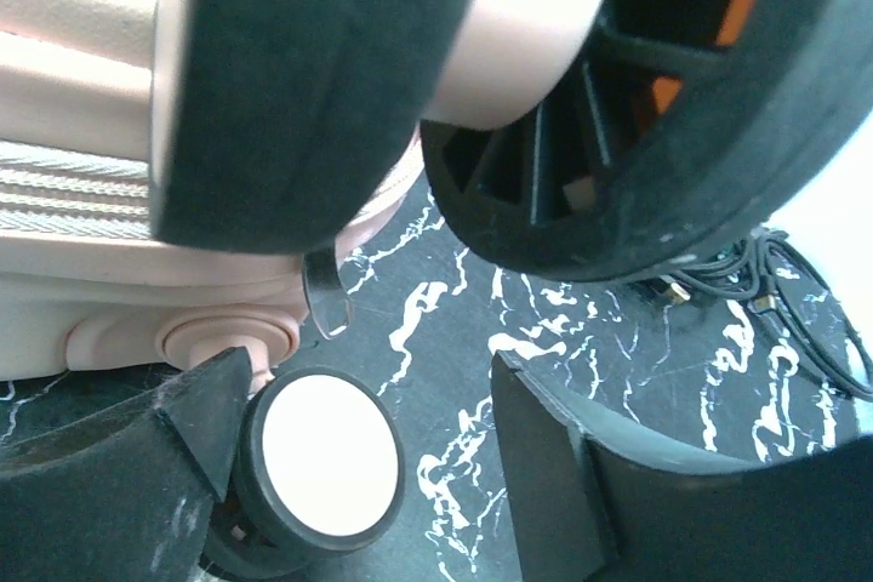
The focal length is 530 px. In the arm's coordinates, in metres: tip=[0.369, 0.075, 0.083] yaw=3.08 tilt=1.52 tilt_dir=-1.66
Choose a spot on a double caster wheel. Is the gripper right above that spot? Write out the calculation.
Double caster wheel: at (309, 508)
Where the gripper would land: (341, 393)
Error right in the image ≈ -0.008 m
Error up in the image ≈ -0.036 m
Image right, in the arm's axes = (cos(yaw), sin(yaw)) = (cos(3.08), sin(3.08)) = (-0.998, 0.062)
Image up, in the arm's axes = (-sin(yaw), cos(yaw)) = (-0.062, -0.998)
Move = error right · image right + error up · image up = -0.008 · (-0.998, 0.062) + (-0.036) · (-0.062, -0.998) = (0.010, 0.035) m
Target = tip + move = (0.369, 0.075) + (0.010, 0.035) = (0.379, 0.110) m
Distance to move = √(0.010² + 0.035²) = 0.036 m
Lined up (within 0.02 m)? 0.036 ≥ 0.02, so no
